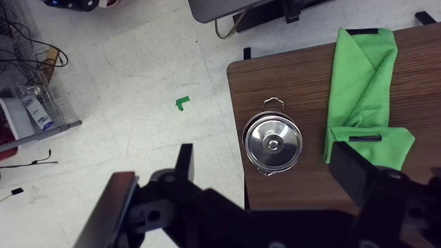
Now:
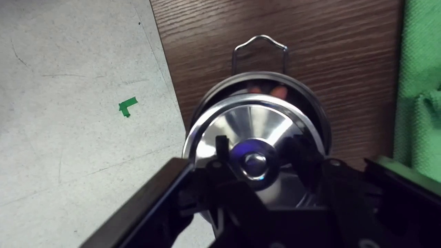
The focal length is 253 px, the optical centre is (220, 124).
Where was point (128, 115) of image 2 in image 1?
[181, 109]
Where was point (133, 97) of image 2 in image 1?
[187, 96]
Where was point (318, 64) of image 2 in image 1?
[295, 109]
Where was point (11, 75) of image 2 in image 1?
[101, 73]
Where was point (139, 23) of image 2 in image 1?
[196, 41]
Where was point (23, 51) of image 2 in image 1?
[111, 56]
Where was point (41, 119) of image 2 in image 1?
[118, 106]
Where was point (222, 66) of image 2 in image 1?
[255, 106]
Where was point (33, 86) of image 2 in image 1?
[115, 82]
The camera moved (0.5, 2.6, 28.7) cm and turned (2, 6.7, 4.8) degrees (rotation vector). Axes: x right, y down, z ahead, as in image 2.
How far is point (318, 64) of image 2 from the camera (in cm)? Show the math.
In image 1: (295, 109)
Lens distortion: small
Corrected for the turn = (295, 109) rotated by (-2, -6.7, -4.8) degrees = (263, 113)
Disparity in x = 263 - 318 = -55 px
Pixels from centre = 263 - 220 = 43 px
Depth = (focal length · move right - pixels from centre · move ahead) / disparity = (253 · 0.5 - 43 · 28.7) / (-55) = (126.5 - 1234.1) / (-55) = -1107.6 / (-55) = 20.1 cm
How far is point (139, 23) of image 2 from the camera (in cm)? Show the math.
In image 1: (196, 41)
Lens distortion: small
Corrected for the turn = (196, 41) rotated by (-2, -6.7, -4.8) degrees = (160, 53)
Disparity in y = 53 - 23 = 30 px
Pixels from centre = 53 - 124 = -71 px
Depth = (focal length · move down - pixels from centre · move ahead) / disparity = (253 · 2.6 - (-71) · 28.7) / 30 = (657.8 - (-2037.7)) / 30 = 2695.5 / 30 = 89.8 cm
